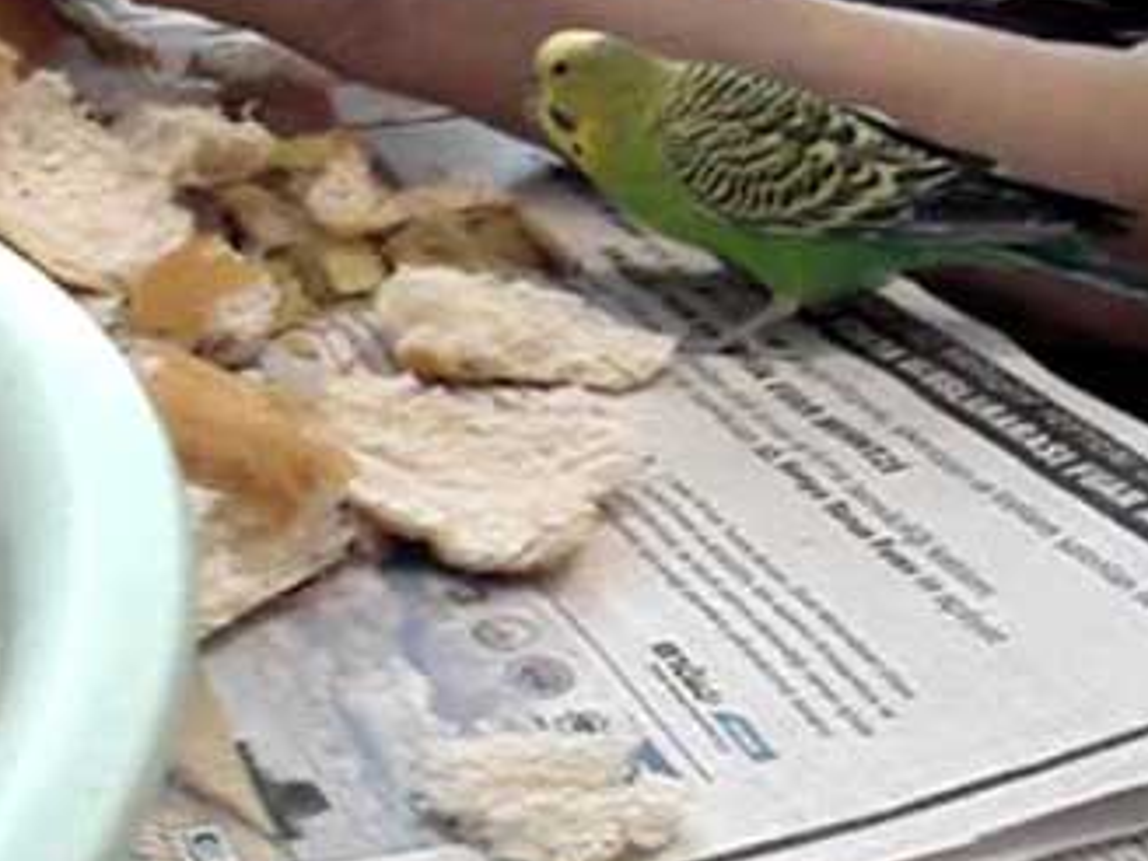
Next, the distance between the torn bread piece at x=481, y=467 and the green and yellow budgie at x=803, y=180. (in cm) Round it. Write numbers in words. Thirteen centimetres
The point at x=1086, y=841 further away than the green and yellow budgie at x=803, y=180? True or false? False
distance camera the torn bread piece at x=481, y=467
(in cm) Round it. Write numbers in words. Ninety-five centimetres
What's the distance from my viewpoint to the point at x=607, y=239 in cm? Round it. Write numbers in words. One hundred eight centimetres
